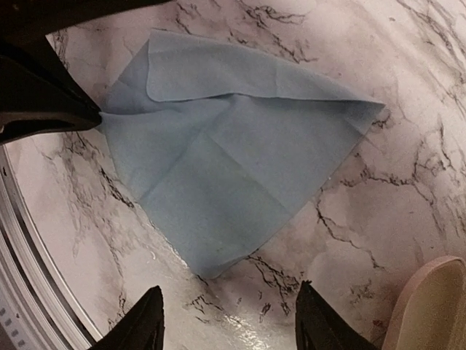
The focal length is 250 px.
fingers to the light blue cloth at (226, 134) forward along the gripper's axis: 0.061 meters
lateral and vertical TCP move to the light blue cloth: left: 0.001 meters; up: 0.050 meters
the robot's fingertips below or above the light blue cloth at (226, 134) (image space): below
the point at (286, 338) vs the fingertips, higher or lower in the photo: lower
